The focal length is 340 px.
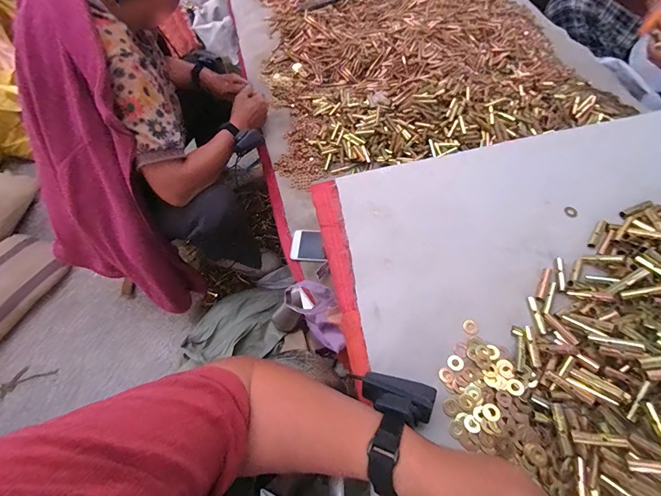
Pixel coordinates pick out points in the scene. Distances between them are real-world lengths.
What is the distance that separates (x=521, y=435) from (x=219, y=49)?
1.540 metres

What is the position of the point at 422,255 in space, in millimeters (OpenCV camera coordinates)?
(119, 10, 436)

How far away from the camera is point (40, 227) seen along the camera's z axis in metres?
1.397

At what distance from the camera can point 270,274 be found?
3.495 feet

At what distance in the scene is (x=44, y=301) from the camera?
45.08 inches

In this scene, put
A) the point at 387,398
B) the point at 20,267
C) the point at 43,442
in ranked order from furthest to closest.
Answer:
the point at 20,267 → the point at 387,398 → the point at 43,442

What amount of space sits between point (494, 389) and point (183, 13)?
1702 millimetres

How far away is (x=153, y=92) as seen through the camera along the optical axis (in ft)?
2.001

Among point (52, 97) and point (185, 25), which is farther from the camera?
point (185, 25)

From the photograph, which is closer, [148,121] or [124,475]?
[124,475]

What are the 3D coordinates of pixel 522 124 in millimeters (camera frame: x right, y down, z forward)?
(421, -270, 736)

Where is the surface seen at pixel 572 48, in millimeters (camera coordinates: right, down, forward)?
(710, -586, 989)

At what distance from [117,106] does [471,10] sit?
3.046 feet

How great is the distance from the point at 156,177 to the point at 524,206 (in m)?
0.630

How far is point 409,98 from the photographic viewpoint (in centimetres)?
76.3

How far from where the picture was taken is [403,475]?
27.9 centimetres

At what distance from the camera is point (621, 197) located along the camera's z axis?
0.459m

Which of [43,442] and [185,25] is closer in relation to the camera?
[43,442]

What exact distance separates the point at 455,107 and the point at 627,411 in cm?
61.9

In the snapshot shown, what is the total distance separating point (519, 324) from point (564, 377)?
2.58 inches

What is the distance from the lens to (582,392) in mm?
333

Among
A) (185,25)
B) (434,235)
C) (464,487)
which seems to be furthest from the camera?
(185,25)

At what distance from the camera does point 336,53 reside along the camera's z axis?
94.0 centimetres
